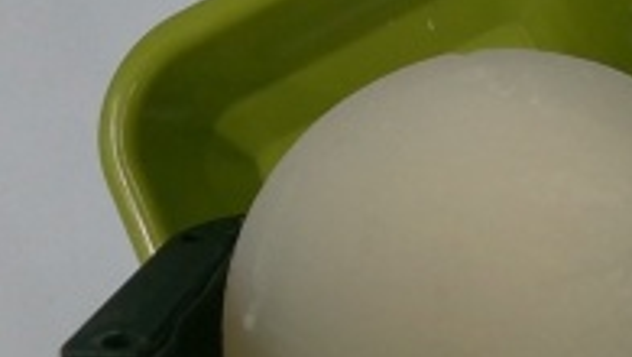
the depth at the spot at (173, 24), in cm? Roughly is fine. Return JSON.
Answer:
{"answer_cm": 12}
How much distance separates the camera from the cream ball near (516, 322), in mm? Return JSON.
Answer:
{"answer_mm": 62}
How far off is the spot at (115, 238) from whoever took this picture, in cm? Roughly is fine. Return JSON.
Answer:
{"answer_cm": 16}
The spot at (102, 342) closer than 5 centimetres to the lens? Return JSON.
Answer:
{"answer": false}
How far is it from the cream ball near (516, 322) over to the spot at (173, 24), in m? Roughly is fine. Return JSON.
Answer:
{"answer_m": 0.08}
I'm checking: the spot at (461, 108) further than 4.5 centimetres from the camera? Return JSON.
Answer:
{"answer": true}
